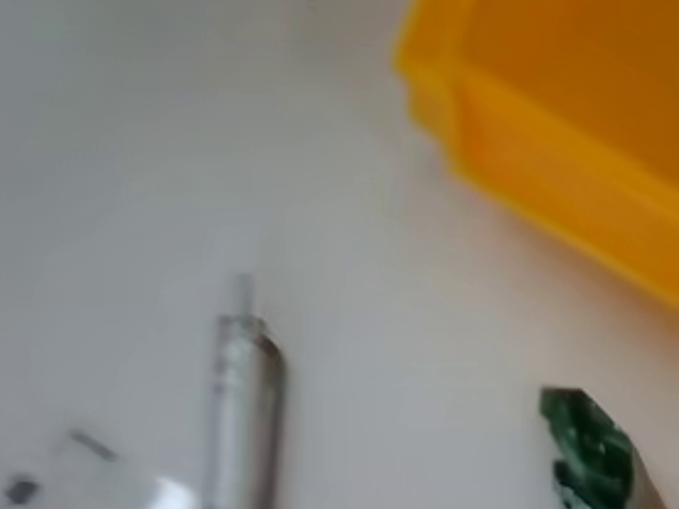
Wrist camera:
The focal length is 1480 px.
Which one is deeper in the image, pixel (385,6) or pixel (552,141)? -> Pixel (385,6)
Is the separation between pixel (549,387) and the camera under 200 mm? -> No
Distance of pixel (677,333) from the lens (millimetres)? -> 343 mm
